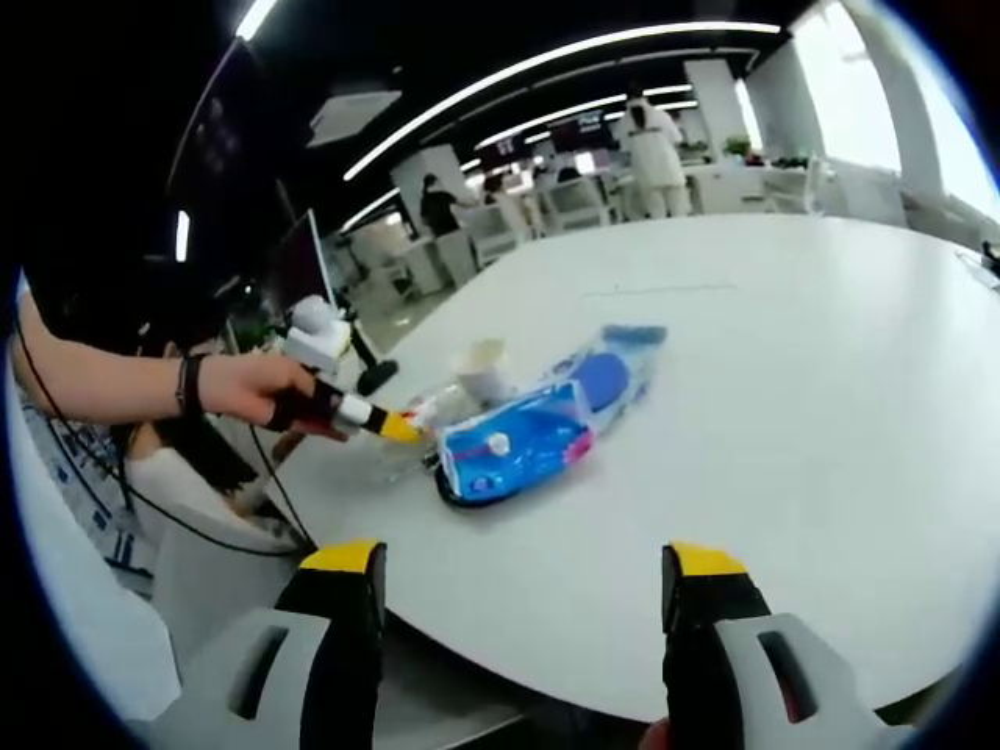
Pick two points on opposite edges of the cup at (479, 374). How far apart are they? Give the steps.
Actual size ≈ 5.3 cm
Edges: (456, 379), (505, 369)
Size in pixels = √((505 - 456)² + (379 - 369)²) = 50 px
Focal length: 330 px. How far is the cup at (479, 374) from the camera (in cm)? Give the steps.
Distance from the camera = focal length · actual size / size in pixels = 330 · 5.3 / 50 = 35.0 cm
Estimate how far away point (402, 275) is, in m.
4.037
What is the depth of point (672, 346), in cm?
38.1
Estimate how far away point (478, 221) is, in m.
2.644
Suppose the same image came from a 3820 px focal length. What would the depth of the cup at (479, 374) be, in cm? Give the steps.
Distance from the camera = focal length · actual size / size in pixels = 3820 · 5.3 / 50 = 404.9 cm
